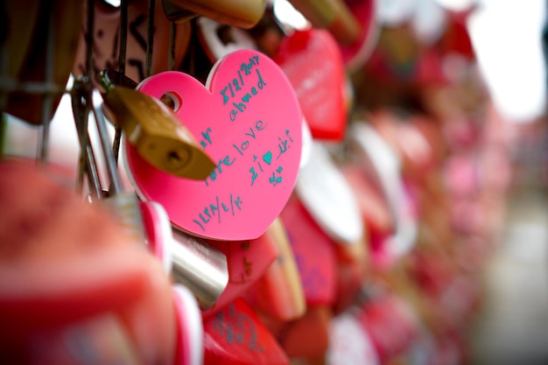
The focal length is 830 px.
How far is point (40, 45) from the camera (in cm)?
29.3
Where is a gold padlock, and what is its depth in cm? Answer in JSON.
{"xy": [158, 133], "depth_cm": 23.9}
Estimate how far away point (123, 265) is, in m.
0.206
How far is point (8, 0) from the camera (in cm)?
27.0
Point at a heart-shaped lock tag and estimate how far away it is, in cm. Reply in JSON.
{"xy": [233, 143], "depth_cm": 28.4}
